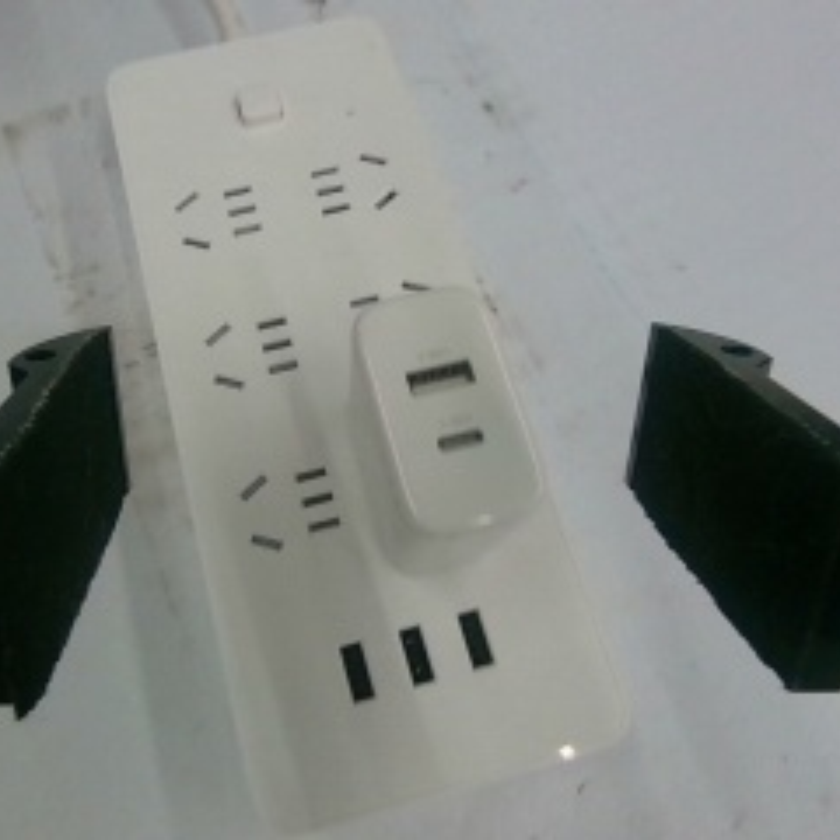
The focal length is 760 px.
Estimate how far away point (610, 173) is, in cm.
24.6
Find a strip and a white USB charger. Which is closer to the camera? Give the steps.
Strip: pixel (278, 229), depth: about 20.7 cm
White USB charger: pixel (449, 411), depth: about 13.7 cm
Compare the depths: 13.7 < 20.7
Answer: white USB charger
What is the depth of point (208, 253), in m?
0.206
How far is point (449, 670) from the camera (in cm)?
16.8
